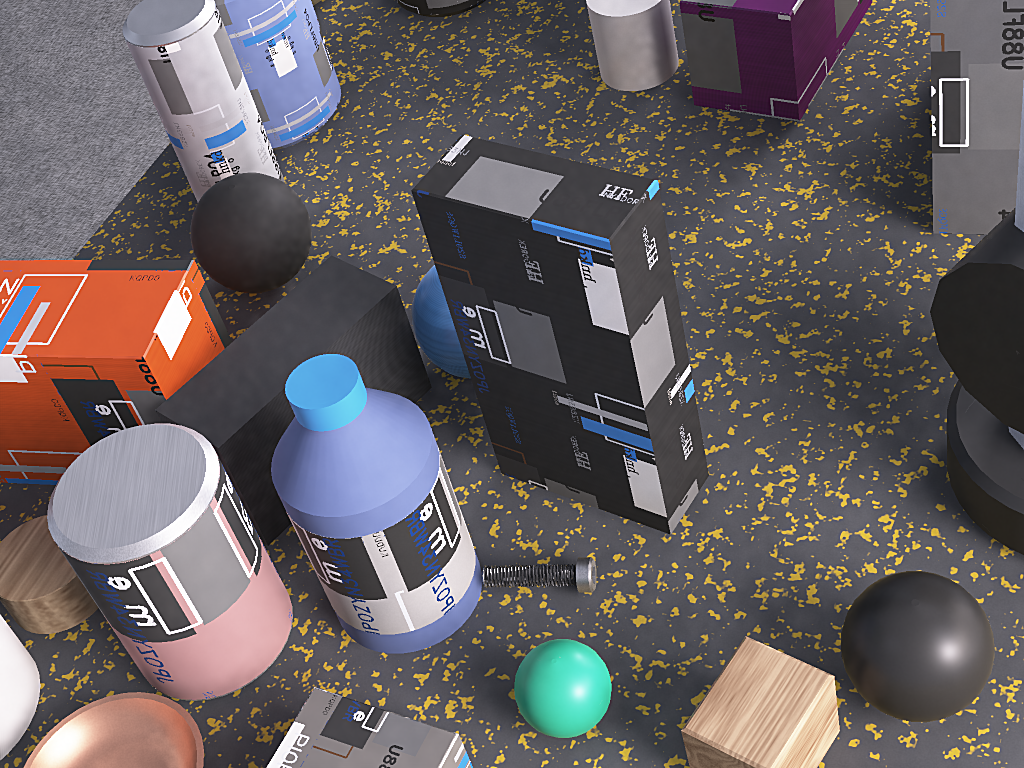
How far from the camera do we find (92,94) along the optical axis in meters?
2.645

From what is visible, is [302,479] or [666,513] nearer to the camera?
[302,479]

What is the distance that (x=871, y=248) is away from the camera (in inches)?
31.95

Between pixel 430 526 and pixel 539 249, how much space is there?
127mm

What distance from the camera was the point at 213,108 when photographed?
2.869 feet

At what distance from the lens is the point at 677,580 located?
69.2 centimetres

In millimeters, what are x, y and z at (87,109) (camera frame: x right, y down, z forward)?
(-708, -458, 2616)

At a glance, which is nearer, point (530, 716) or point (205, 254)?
point (530, 716)

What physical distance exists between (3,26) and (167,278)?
2328mm

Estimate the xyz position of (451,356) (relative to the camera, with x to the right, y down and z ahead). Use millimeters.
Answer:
(-30, -13, 768)

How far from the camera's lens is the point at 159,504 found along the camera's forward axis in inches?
24.95

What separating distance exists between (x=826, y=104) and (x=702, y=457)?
284mm

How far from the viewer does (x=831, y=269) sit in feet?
2.648

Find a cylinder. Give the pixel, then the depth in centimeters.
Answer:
(40, 581), 73.1 centimeters

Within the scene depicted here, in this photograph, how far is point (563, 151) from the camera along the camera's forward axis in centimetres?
92.0

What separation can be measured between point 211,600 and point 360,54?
0.490m

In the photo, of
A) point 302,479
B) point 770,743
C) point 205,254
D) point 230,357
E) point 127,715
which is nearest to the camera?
point 770,743

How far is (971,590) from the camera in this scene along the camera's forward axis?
658 millimetres
